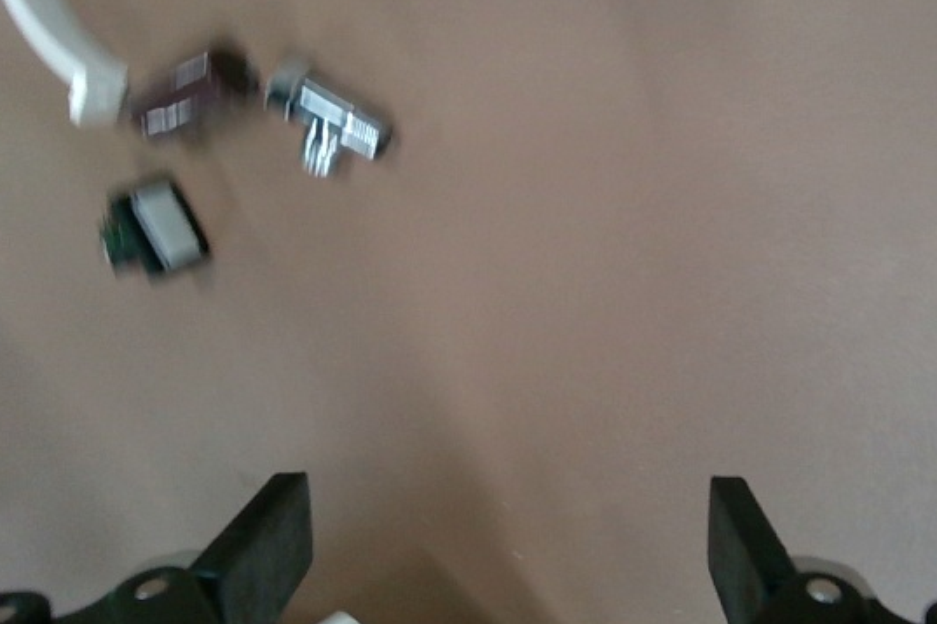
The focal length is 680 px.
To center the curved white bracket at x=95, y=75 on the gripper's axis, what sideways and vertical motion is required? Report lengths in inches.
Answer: left by 8.9 inches, then up by 5.5 inches
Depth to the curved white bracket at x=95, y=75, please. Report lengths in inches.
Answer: 13.7 inches
